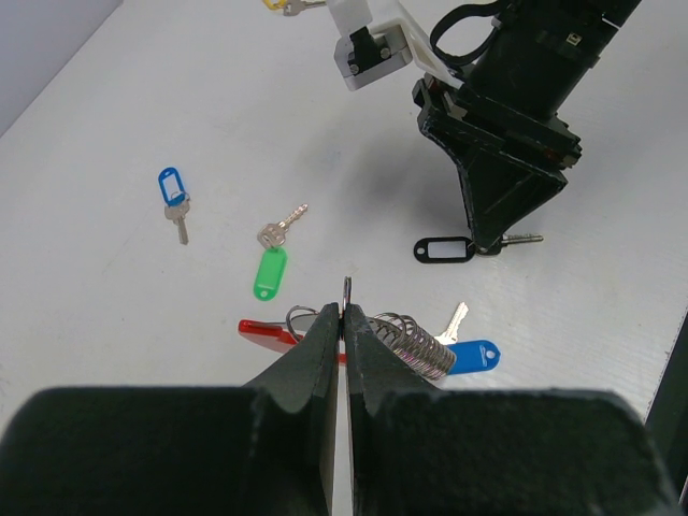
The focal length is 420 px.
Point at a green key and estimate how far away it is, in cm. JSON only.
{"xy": [273, 263], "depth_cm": 36.2}
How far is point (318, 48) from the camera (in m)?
0.451
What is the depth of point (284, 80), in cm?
44.4
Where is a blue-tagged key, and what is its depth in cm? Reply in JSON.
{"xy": [476, 355], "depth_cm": 30.4}
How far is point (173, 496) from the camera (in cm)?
2.9
